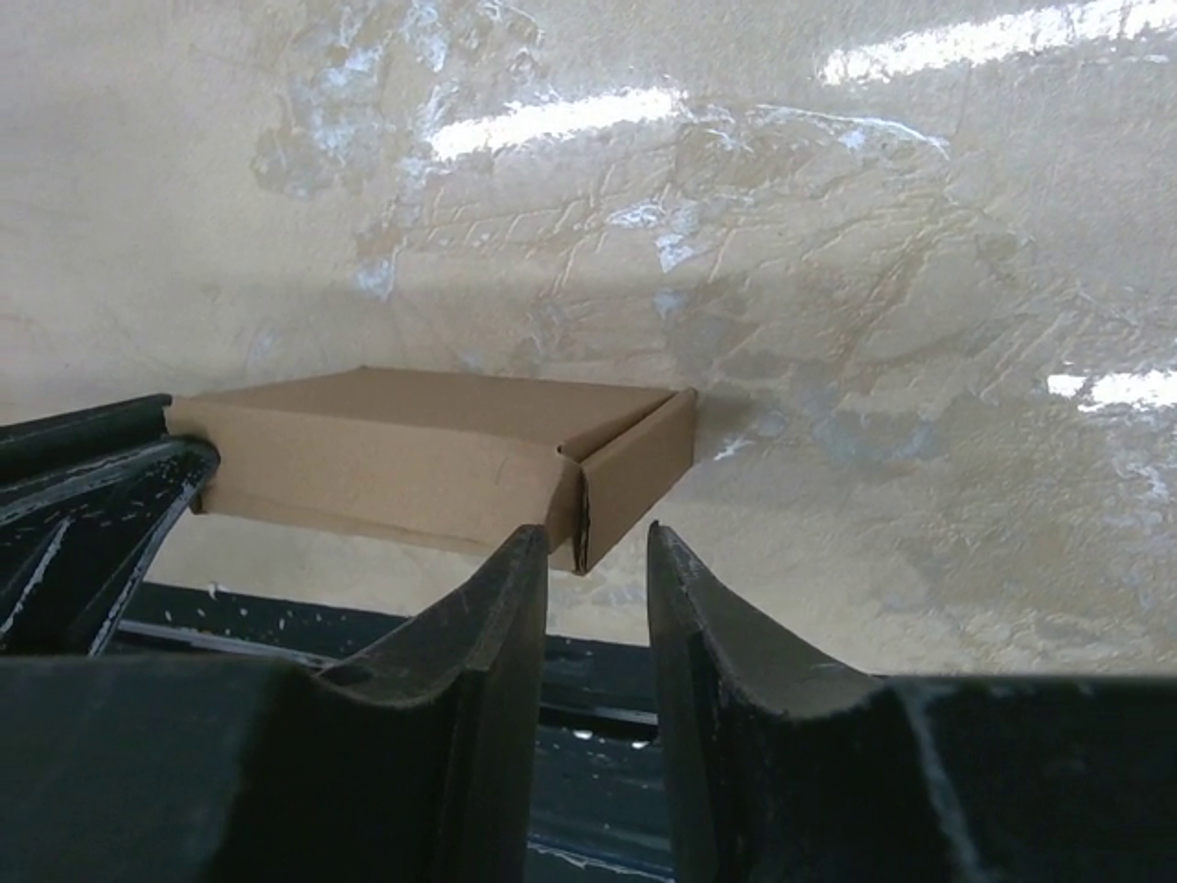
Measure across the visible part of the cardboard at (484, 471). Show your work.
Actual span: about 12.5 cm
Opposite edges: (222, 453), (671, 484)
Span in pixels = sqrt((671 - 222)^2 + (484 - 453)^2) = 450 px
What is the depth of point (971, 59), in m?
0.172
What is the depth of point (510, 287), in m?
0.241
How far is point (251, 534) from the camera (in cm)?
33.5
